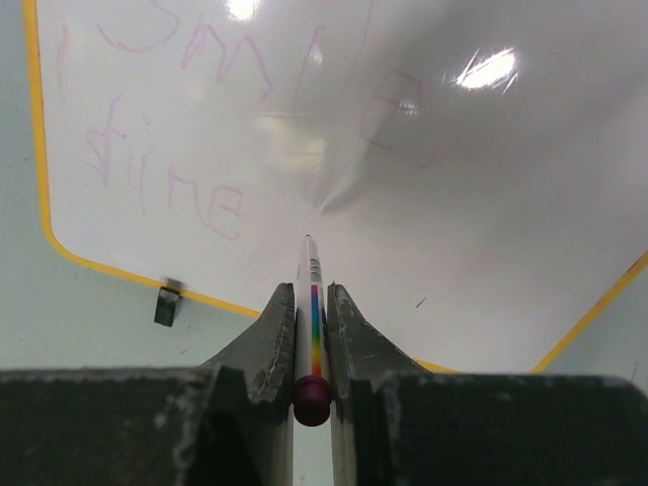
farther one between the spot at pixel 72,149 and the spot at pixel 407,45 = The spot at pixel 72,149.
the spot at pixel 52,25 camera distance = 19.8cm.
nearest to cam (the spot at pixel 415,217|the spot at pixel 617,311) = The spot at pixel 415,217.
depth reading for the spot at pixel 284,200 = 24.6cm.
lens-to-spot at pixel 466,225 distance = 24.6cm.
line length the spot at pixel 284,200 to the spot at pixel 407,45 = 10.2cm.
Euclidean the spot at pixel 52,25–the spot at pixel 466,225 = 23.0cm.
line length the spot at pixel 72,149 to the spot at pixel 415,217 = 19.4cm.
